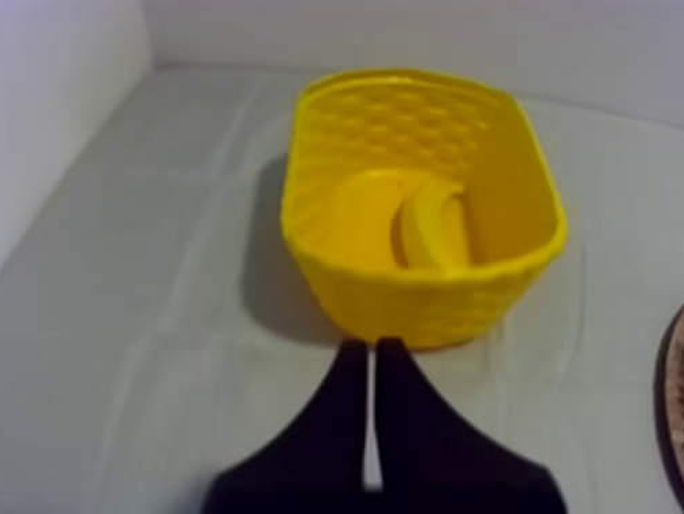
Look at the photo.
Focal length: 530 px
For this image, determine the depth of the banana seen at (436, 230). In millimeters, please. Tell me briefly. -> From where the picture was taken, the banana seen at (436, 230) is about 481 mm away.
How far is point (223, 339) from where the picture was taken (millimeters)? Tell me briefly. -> Point (223, 339) sits 426 mm from the camera.
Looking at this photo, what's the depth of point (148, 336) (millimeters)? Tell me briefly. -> The camera sees point (148, 336) at a depth of 429 mm.
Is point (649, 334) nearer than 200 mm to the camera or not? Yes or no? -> No
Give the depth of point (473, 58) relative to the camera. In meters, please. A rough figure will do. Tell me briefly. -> The camera is separated from point (473, 58) by 0.61 m.
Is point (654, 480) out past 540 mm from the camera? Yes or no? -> No
